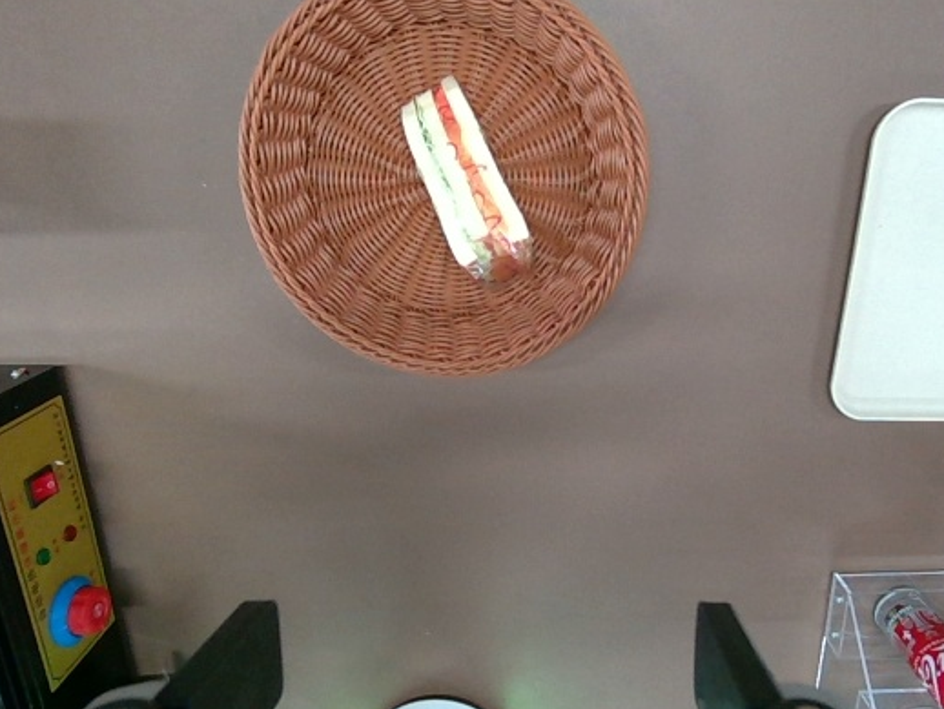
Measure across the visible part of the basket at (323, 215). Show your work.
Actual span ≈ 29.0 cm
Edge pixels: (239, 163), (647, 163)
Apparent span = 647 - 239 = 408 px
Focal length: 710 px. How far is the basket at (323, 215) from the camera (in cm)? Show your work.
Distance = focal length · actual span / apparent span = 710 · 29.0 / 408 = 50.5 cm
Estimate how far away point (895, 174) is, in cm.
56.2
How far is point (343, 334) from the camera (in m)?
0.55
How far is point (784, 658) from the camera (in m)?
0.72
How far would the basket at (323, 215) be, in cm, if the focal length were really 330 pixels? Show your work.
Distance = focal length · actual span / apparent span = 330 · 29.0 / 408 = 23.5 cm
